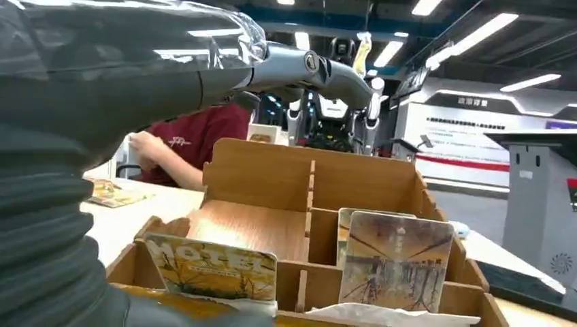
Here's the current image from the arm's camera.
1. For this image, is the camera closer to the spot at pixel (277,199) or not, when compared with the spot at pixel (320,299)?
no
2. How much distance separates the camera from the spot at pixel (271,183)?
about 27.1 cm
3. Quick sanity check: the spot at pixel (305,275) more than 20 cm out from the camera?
no
